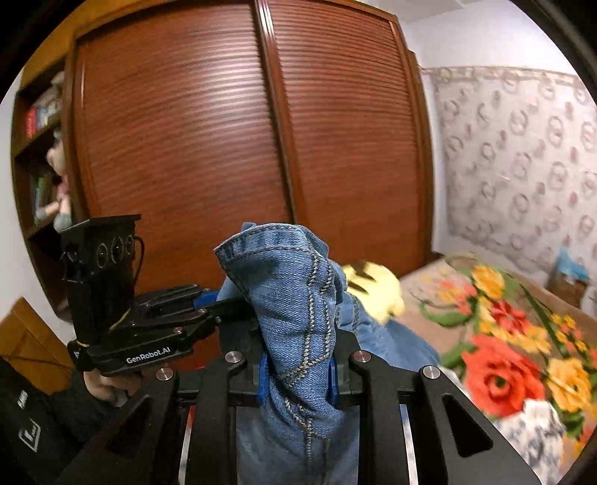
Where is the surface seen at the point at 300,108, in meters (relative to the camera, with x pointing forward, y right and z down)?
(0.739, 0.024, -0.545)

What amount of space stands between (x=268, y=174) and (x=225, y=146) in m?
0.189

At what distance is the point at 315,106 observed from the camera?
75.9 cm

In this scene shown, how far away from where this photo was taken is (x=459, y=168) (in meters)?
1.395

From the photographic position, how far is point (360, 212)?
996mm

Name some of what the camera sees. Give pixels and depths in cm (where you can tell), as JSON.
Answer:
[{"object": "bed", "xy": [445, 339], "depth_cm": 66.0}, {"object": "bookshelf", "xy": [41, 149]}, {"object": "pants", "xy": [287, 284]}, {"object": "flowered blanket", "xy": [504, 354]}, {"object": "brown slatted wardrobe doors", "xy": [243, 149], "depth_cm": 74.9}]

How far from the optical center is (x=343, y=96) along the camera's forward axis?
79.2cm

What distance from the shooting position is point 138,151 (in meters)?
0.592

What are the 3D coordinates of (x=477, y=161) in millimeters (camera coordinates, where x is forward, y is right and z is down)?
(1226, 1356, -705)

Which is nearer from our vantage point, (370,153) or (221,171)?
(221,171)

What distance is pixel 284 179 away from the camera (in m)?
0.849

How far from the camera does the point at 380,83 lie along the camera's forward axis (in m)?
0.854

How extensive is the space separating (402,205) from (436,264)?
0.361m

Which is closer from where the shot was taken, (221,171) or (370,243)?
(221,171)

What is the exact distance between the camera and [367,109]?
0.860 meters

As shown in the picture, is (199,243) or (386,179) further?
(386,179)

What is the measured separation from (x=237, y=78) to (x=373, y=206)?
80.4cm

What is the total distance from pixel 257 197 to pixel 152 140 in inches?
17.16
